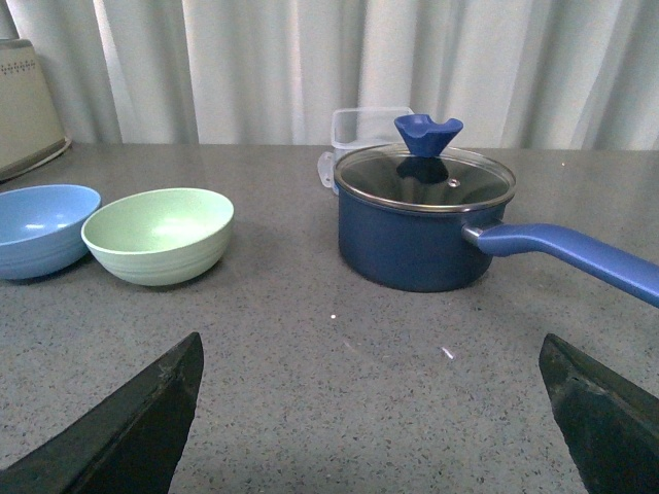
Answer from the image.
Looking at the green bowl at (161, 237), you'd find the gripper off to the right in this shot.
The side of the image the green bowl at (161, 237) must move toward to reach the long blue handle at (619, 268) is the right.
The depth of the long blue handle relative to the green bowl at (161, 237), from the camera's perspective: closer.
